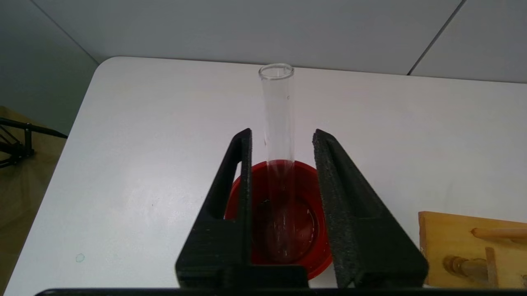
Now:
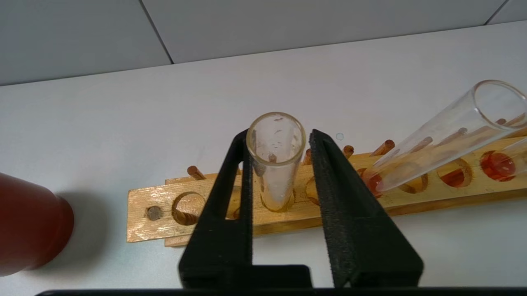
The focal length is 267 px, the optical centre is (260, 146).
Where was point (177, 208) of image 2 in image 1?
out of view
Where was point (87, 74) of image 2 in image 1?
[312, 66]
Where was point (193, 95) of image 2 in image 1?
[434, 116]
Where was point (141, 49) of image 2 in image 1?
[394, 56]
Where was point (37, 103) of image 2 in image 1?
[261, 88]
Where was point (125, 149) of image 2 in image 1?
[361, 160]
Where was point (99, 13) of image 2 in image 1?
[396, 17]
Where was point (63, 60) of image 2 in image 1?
[306, 51]
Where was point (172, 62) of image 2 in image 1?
[407, 73]
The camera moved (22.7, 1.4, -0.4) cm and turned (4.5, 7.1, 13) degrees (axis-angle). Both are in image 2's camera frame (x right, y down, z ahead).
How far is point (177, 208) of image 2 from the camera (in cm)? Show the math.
Match in image 1: out of view, so can't triangulate
Depth ≈ 18.4 cm
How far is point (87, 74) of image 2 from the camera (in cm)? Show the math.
Match in image 1: (312, 66)
Lens distortion: small
With the camera's turn undone = (312, 66) rotated by (-4.5, -7.1, -13) degrees = (262, 83)
Parallax in x = 262 - 87 = 175 px
Pixels from centre = 262 - 260 = 2 px
Depth = (focal length * move right - pixels from centre * move ahead) / parallax = (267 * 22.7 - 2 * (-0.4)) / 175 = (6060.9 - (-0.8)) / 175 = 6061.7 / 175 = 34.6 cm
